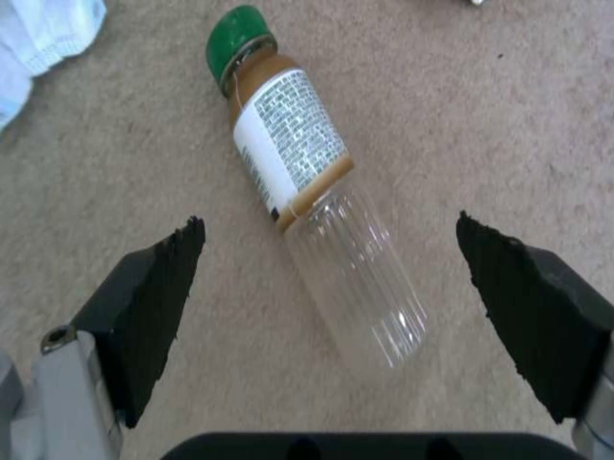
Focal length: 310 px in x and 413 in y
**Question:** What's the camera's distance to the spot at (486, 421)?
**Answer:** 0.200 m.

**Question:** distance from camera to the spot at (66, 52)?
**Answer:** 0.181 m.

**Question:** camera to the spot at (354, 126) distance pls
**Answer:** 0.211 m.

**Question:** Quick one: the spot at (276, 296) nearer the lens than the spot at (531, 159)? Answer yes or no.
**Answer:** Yes.

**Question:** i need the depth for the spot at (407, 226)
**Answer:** 0.208 m.

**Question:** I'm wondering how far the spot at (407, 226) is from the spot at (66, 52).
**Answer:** 0.222 m.

